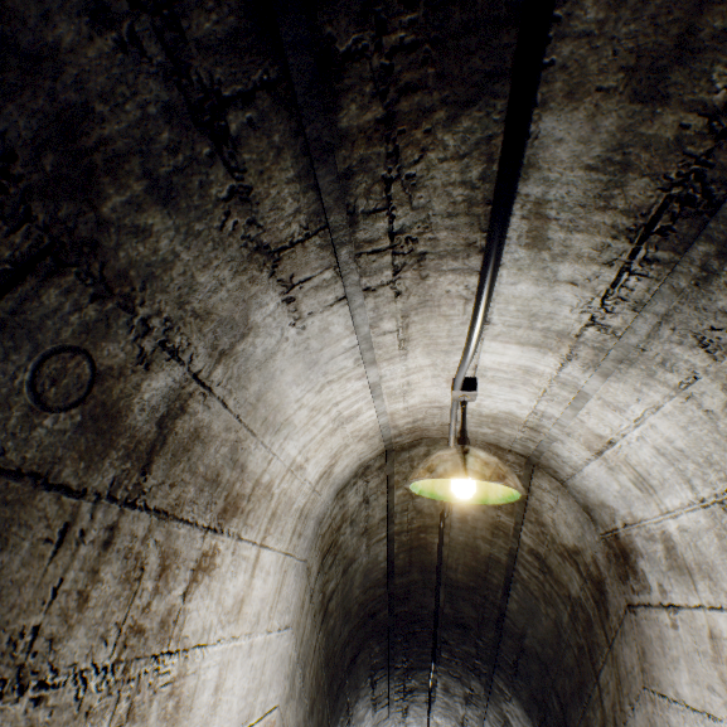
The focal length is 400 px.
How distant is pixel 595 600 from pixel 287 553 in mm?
1755

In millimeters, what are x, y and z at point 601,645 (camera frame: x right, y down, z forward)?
(1324, 1574, 2210)

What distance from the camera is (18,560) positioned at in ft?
2.18

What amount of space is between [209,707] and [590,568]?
203 centimetres

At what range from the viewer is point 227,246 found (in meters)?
0.88

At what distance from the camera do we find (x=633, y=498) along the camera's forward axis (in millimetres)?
1759

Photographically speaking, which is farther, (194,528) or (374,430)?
(374,430)

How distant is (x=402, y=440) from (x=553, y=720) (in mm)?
2365

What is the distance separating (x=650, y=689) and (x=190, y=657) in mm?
1979

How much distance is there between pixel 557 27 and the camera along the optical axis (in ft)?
2.38

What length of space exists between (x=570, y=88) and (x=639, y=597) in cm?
214

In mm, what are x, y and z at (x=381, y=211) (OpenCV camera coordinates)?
(43, -379, 1021)

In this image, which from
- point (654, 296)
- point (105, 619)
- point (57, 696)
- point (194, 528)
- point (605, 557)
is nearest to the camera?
point (57, 696)

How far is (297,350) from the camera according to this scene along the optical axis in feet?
4.24

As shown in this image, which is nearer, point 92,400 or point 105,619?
point 92,400

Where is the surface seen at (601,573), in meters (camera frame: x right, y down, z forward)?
(1.30, 1.15, 2.18)

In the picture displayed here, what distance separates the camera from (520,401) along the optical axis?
191cm

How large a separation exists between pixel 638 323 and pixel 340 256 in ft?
2.88

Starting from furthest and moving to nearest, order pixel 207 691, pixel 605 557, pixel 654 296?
1. pixel 605 557
2. pixel 207 691
3. pixel 654 296

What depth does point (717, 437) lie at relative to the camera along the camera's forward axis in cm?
122

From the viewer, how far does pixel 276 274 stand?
3.37 feet

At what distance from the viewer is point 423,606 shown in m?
3.24

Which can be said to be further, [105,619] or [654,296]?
[654,296]
